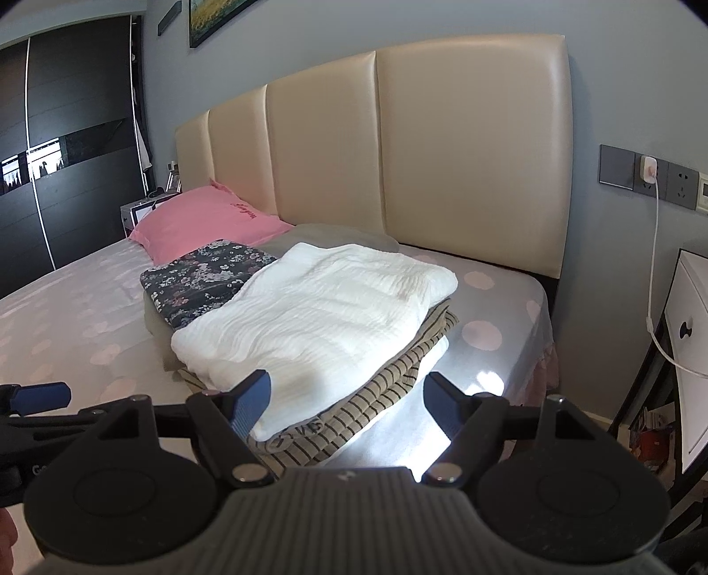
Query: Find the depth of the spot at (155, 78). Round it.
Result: 167 cm.
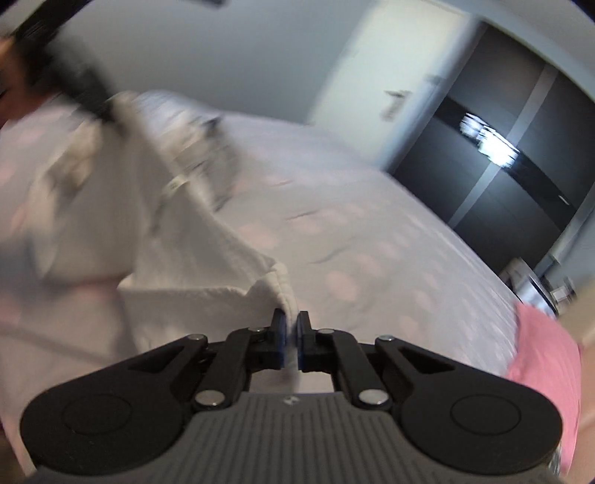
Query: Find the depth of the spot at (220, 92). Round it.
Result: 176 cm.
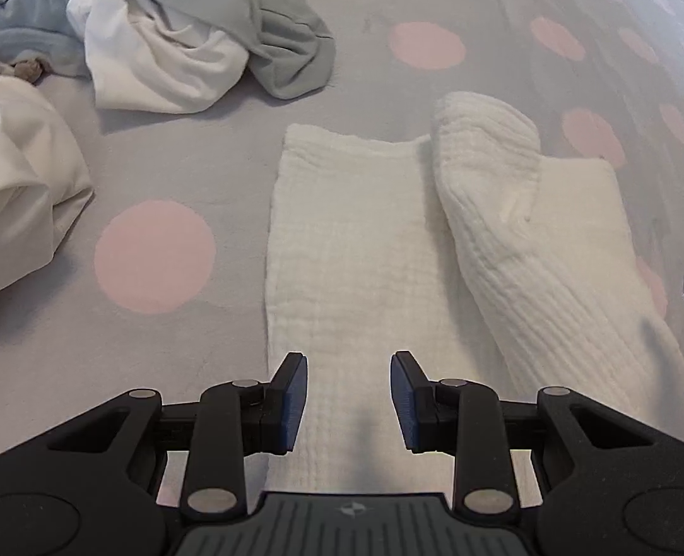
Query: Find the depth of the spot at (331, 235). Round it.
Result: 27 cm.
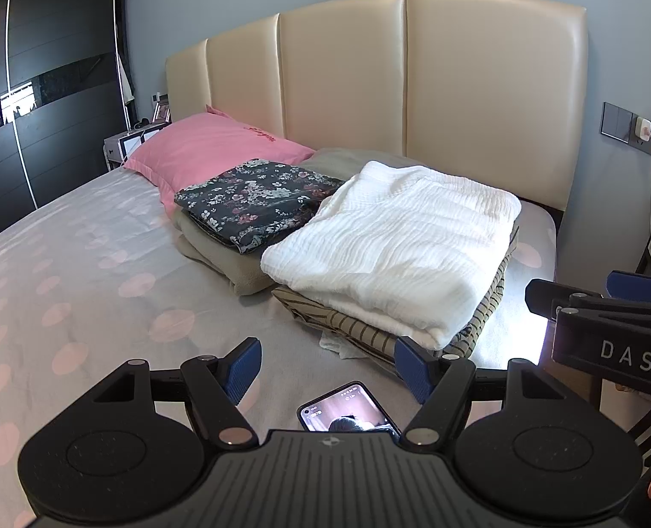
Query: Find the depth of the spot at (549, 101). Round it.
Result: 52 cm.
